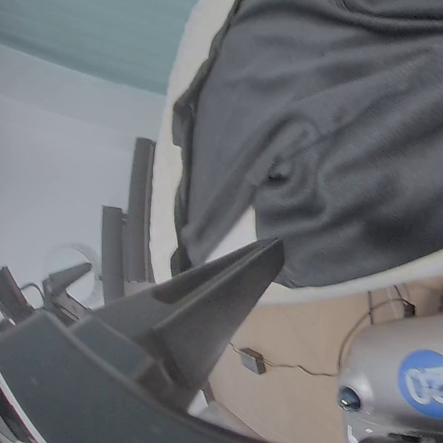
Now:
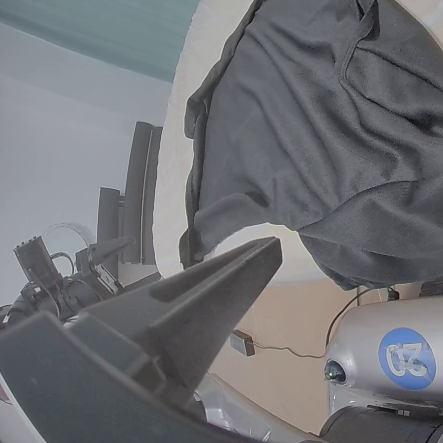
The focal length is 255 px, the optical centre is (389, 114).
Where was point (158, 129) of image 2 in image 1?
[155, 143]
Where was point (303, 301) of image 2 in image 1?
[312, 314]
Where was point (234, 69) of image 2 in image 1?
[221, 66]
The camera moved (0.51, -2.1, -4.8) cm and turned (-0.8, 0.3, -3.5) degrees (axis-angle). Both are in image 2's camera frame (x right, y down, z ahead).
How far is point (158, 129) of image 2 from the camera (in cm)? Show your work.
In image 1: (155, 143)
Lens distortion: too large to triangulate
Estimated depth ~ 184.6 cm
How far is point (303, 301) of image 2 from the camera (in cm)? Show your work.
In image 1: (312, 314)
Lens distortion: too large to triangulate
Estimated depth ~ 74.7 cm
